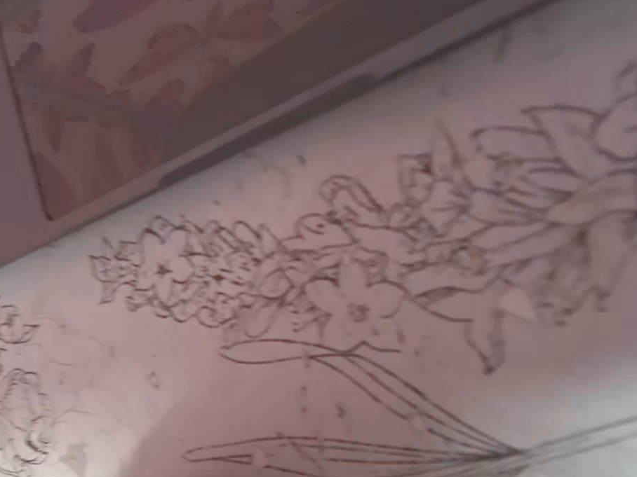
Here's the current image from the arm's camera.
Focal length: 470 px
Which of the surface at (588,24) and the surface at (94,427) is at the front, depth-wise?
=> The surface at (588,24) is closer.
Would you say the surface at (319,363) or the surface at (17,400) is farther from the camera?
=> The surface at (17,400) sits farther back.
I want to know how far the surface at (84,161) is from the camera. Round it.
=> I'd estimate 5 inches.
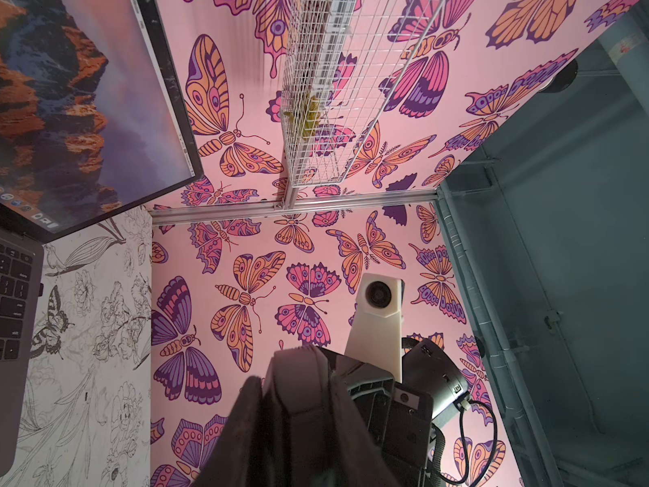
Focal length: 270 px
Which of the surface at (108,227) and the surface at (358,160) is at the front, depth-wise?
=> The surface at (108,227) is closer.
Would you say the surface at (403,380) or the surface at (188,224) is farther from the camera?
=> The surface at (188,224) sits farther back.
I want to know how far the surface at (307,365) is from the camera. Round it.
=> I'd estimate 4 inches.
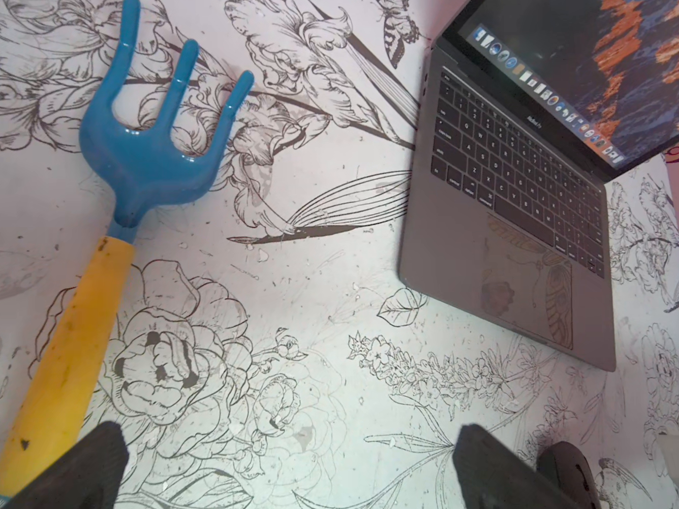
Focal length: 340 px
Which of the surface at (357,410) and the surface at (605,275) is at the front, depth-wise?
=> The surface at (357,410) is closer.
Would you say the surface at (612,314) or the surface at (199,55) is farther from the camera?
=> The surface at (612,314) sits farther back.
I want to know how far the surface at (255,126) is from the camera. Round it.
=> I'd estimate 9 inches.
